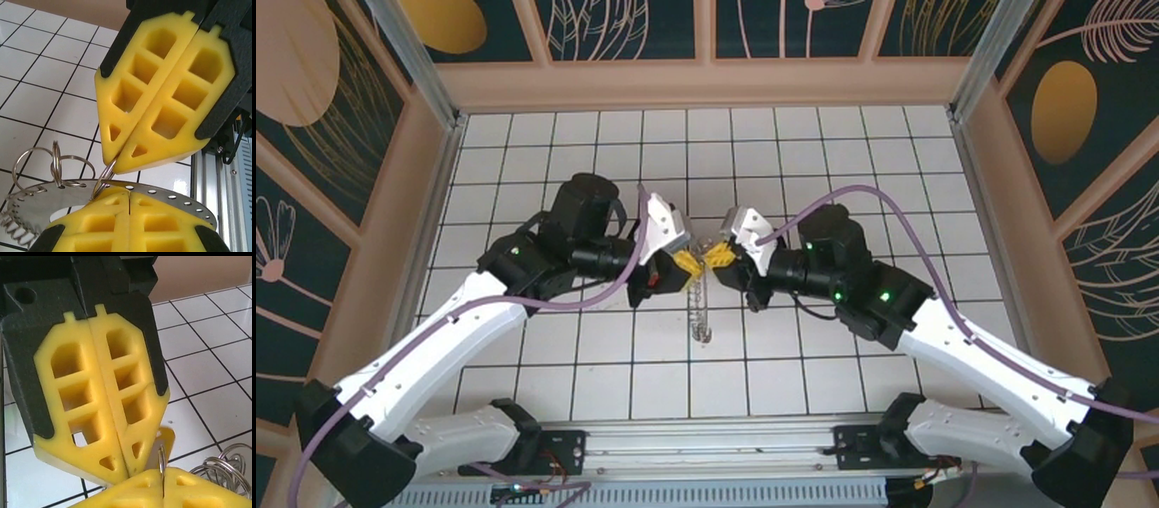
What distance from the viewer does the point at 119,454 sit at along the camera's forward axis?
9.7 centimetres

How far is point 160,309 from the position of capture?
671 mm

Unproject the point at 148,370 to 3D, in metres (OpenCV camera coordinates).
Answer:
(0.008, -0.004, 0.101)

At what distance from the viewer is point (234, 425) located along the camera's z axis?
1.389 feet

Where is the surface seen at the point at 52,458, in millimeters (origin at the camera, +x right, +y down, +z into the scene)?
(-24, 25, 93)

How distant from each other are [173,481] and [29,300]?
71mm

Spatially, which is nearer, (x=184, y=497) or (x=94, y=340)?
(x=184, y=497)

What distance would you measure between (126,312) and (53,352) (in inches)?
1.15

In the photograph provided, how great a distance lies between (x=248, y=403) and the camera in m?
0.451

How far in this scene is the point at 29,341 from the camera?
0.279 ft

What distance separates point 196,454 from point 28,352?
35.6cm

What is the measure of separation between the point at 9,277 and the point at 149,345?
0.168 ft

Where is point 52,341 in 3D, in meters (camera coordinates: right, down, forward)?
(-0.022, -0.012, 0.088)

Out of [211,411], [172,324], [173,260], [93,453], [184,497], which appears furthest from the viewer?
[173,260]

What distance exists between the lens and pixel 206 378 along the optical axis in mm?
499

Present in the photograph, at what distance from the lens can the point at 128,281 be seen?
100 millimetres

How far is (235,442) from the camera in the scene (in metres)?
0.404

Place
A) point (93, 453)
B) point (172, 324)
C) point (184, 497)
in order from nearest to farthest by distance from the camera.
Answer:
point (184, 497)
point (93, 453)
point (172, 324)

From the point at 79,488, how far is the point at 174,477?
0.328 m

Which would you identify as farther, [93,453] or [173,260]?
[173,260]

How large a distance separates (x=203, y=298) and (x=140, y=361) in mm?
660

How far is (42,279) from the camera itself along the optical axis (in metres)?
0.098

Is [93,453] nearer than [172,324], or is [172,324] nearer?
[93,453]
